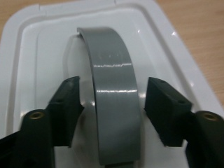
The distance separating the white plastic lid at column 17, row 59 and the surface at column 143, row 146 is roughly 13 cm.
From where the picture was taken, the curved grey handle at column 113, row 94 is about 7 cm away.
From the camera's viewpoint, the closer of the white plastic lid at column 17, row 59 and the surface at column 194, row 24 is the white plastic lid at column 17, row 59.
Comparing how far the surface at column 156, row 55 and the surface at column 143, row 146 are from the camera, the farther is the surface at column 156, row 55.
